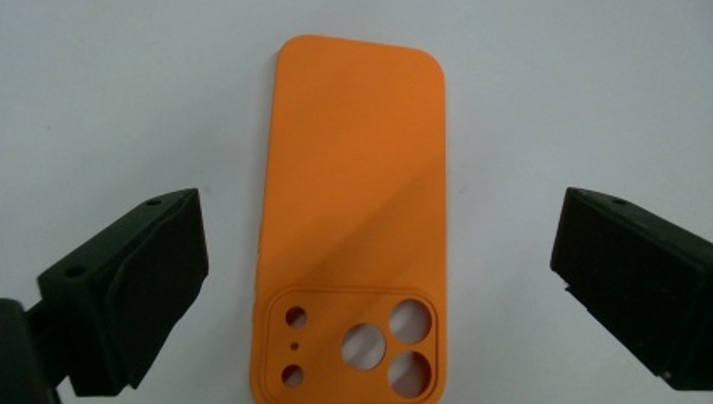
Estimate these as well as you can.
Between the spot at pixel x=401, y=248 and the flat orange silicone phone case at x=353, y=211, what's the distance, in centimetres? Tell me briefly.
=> Straight line: 2.4cm.
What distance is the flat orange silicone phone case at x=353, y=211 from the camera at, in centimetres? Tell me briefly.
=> 14.7cm from the camera.
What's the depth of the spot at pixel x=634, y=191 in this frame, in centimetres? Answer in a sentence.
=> Its depth is about 18.4cm.
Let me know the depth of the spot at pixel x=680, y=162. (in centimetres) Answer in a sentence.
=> That's 19.2cm.
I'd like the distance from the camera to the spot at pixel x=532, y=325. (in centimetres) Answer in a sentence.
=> That's 16.3cm.
